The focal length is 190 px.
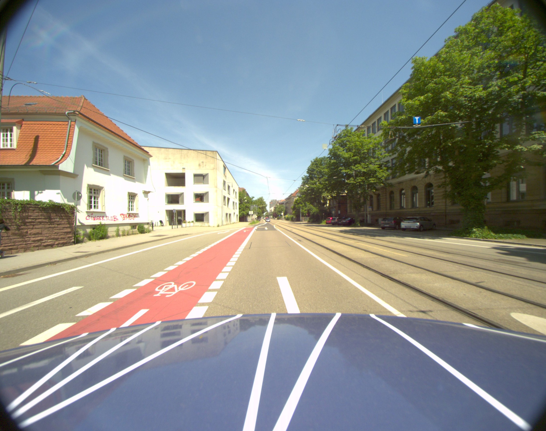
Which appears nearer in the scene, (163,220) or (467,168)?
(467,168)

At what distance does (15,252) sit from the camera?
8574 millimetres

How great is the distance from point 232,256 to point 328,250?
4537 millimetres

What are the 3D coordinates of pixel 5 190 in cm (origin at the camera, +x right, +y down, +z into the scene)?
(-1567, -155, 1118)

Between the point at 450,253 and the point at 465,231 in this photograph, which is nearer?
the point at 450,253

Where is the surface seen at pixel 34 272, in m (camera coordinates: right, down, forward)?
(-8.38, 1.91, 6.72)

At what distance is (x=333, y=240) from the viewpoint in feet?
43.8

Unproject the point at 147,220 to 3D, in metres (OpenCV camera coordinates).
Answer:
(-13.01, 0.27, 19.80)

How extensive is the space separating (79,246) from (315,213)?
49.2m

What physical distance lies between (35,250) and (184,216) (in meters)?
27.2

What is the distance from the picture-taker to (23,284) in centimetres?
538

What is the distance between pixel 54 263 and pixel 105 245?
16.1 feet

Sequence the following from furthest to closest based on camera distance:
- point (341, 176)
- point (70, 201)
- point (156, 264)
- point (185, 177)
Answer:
point (185, 177) > point (341, 176) > point (70, 201) > point (156, 264)

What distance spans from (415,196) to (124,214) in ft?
111

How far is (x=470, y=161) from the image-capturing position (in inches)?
471

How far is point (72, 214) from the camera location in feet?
36.3

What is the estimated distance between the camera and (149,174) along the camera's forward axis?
19.5m

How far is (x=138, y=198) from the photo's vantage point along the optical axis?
18.3 m

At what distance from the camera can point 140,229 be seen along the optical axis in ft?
59.9

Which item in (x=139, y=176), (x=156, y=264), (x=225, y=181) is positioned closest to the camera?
(x=156, y=264)

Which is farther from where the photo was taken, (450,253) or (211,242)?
(211,242)

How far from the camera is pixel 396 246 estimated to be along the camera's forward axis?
10.3 meters

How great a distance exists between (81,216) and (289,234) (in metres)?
15.0
